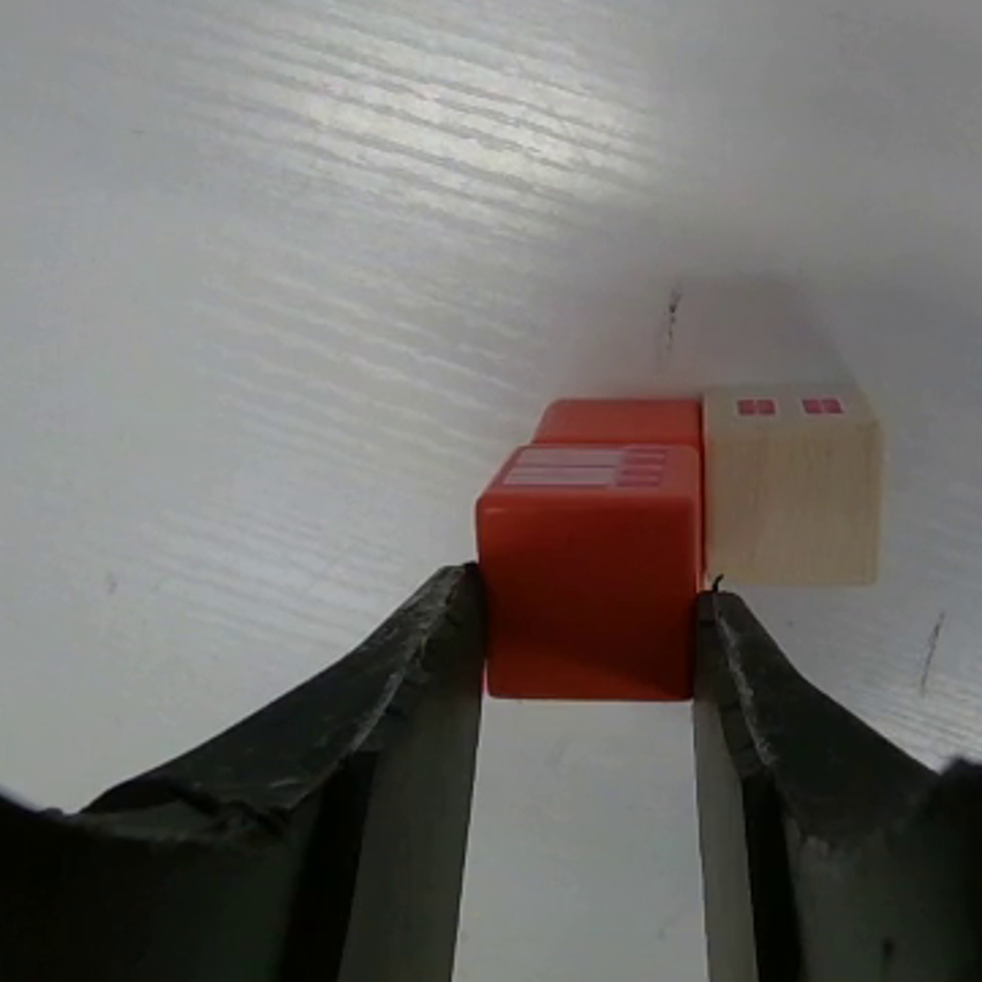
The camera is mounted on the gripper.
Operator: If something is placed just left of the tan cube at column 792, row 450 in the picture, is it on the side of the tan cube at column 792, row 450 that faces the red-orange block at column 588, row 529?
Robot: Yes.
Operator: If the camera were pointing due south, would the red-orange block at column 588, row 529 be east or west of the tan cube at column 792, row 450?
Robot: East.
